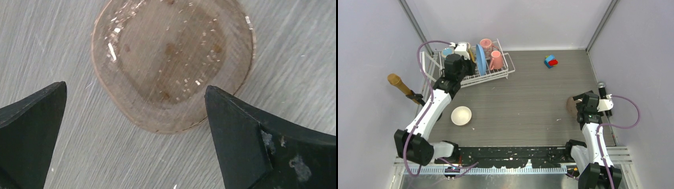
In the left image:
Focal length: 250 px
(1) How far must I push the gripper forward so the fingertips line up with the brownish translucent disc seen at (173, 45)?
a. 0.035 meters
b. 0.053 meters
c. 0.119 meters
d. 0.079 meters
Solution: d
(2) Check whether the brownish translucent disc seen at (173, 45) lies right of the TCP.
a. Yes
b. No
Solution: a
